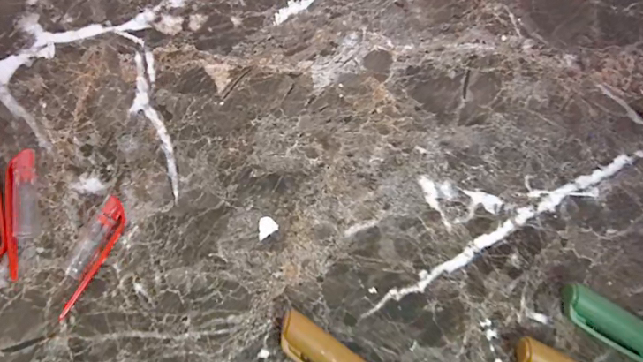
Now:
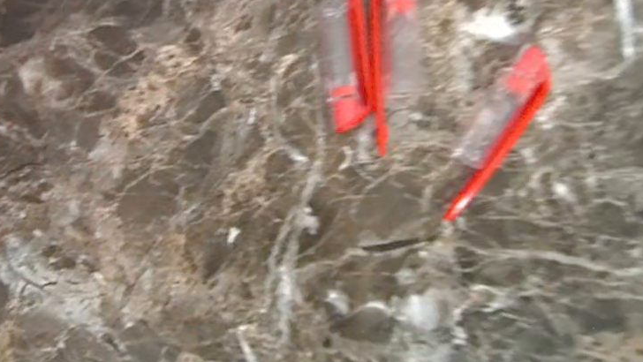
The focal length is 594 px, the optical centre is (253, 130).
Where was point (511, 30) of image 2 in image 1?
[103, 186]
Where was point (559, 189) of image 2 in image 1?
[137, 287]
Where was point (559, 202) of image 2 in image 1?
[138, 296]
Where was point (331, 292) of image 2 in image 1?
out of view
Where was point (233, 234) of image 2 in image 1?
out of view
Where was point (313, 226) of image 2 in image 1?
out of view
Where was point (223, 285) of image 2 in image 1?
out of view
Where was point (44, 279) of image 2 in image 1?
out of view
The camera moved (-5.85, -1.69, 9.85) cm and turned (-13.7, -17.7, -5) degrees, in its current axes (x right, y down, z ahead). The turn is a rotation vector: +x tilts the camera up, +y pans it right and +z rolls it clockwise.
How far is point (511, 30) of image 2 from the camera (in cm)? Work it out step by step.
Match in image 1: (103, 186)
Lens distortion: small
With the camera's turn undone = (103, 186) rotated by (13.7, 17.7, 5) degrees = (292, 38)
Shift in x = 292 - 511 = -219 px
Pixels from centre = 292 - 253 = 39 px
Depth = (focal length * move right - pixels from centre * move ahead) / shift = (594 * (-5.85) - 39 * 9.85) / (-219) = (-3474.9 - 384.15) / (-219) = -3859.05 / (-219) = 17.6 cm
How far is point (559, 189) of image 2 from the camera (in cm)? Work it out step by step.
Match in image 1: (137, 287)
Lens distortion: small, but non-square pixels can throw off triangulation
Depth by eye ≈ 17.0 cm
